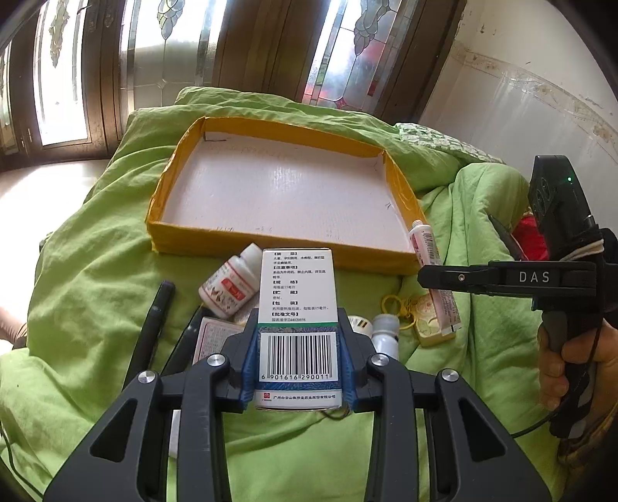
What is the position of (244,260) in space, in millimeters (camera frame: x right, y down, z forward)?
(-41, 5, 180)

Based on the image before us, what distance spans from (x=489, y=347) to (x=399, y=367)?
0.688 feet

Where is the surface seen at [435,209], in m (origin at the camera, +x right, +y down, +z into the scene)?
(0.233, -0.074, 0.350)

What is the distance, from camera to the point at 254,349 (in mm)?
88

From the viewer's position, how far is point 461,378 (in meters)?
0.061

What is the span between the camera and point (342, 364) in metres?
0.086

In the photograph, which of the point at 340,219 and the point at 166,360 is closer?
the point at 166,360

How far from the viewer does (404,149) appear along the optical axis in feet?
1.223

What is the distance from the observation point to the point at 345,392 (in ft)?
0.251

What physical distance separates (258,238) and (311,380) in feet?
0.435

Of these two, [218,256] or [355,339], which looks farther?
[218,256]

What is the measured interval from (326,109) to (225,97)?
237 millimetres

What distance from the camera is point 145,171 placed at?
0.240m

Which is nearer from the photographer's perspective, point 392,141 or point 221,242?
point 221,242

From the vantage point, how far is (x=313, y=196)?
30.2cm

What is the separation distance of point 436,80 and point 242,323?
4.066 feet

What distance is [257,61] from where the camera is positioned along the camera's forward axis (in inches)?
29.09
